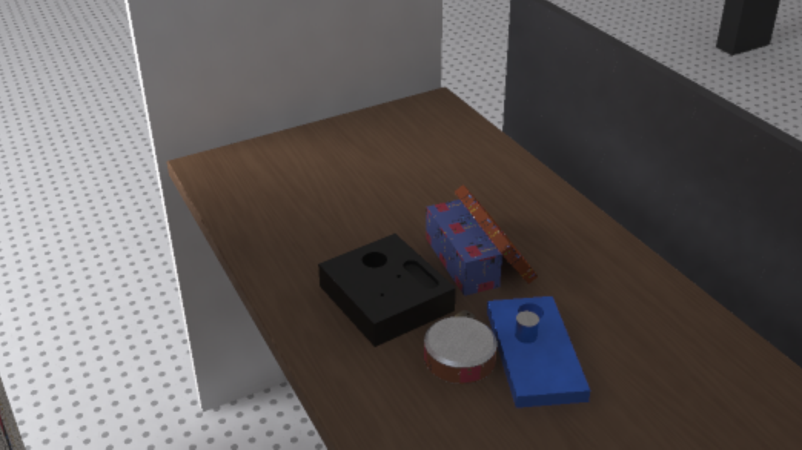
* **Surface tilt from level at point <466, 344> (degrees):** 0
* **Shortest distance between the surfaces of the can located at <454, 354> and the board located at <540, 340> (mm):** 7
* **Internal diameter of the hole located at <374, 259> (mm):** 34
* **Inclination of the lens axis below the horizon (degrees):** 36
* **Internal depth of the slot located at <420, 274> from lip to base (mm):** 7
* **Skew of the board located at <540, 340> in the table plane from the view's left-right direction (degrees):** 83
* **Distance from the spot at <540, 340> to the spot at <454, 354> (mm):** 114
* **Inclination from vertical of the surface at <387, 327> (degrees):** 1
